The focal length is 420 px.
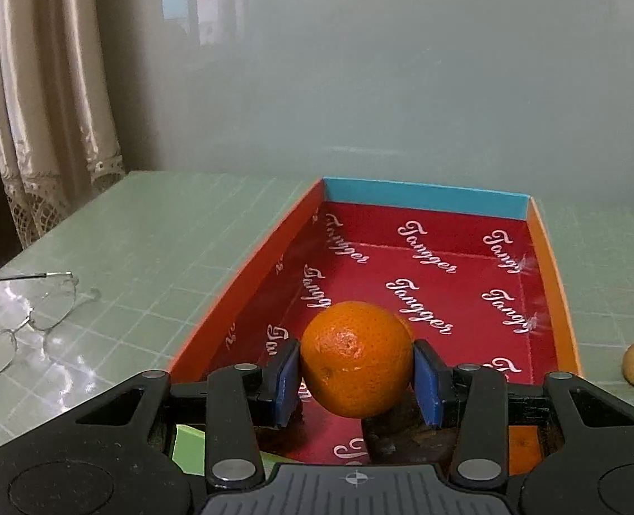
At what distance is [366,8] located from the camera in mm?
405

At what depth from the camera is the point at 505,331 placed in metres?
0.241

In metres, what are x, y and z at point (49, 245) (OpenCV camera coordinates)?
(-0.293, -0.011, 0.391)

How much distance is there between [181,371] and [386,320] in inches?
3.56

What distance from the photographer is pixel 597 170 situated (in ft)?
1.296

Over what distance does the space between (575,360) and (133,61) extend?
2.117 feet

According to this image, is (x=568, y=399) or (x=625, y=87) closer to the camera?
(x=568, y=399)

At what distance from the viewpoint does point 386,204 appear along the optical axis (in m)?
0.319

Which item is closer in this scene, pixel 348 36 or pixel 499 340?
pixel 499 340

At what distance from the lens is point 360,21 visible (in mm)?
414

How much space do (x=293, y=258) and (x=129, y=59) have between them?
47.7 centimetres

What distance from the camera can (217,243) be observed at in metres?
0.366

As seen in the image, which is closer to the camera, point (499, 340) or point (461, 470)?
point (461, 470)

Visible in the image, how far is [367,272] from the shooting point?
12.13 inches

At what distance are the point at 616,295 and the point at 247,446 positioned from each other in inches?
11.89

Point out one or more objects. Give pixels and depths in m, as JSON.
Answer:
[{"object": "red box", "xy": [429, 265], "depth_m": 0.309}]

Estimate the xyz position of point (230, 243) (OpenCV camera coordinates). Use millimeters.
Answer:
(-76, -12, 364)

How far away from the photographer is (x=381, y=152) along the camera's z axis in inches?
19.08
